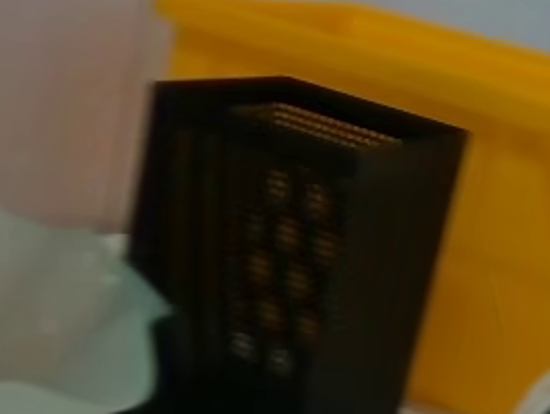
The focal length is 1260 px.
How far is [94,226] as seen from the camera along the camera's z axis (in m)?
0.593

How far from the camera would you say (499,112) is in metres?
0.417

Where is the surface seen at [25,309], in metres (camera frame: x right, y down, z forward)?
(-0.075, 0.031, 0.383)

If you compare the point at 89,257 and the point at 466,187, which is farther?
the point at 466,187

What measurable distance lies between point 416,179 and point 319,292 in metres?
0.047

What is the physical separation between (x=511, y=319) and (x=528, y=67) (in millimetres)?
158

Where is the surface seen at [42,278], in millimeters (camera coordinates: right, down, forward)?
(-71, 22, 388)

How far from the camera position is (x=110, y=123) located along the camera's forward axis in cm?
58.2

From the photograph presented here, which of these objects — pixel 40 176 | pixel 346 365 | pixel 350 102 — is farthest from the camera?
pixel 40 176

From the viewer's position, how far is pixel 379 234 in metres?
0.357

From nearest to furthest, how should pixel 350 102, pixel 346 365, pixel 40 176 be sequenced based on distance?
pixel 346 365
pixel 350 102
pixel 40 176

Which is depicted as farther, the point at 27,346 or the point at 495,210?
the point at 495,210

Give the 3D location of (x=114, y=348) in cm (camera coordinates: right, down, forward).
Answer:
(-4.1, 3.6, 32.0)

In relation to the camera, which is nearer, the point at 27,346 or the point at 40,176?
the point at 27,346

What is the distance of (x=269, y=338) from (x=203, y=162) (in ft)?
0.174

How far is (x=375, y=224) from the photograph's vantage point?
1.156ft

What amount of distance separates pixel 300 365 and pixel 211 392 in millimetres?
32

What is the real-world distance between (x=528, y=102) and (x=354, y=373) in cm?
10.8

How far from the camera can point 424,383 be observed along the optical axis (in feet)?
1.507

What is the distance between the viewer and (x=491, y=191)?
0.427m

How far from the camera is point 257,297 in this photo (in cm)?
35.4

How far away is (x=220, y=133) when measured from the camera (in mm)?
354

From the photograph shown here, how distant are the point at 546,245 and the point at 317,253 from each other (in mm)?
108
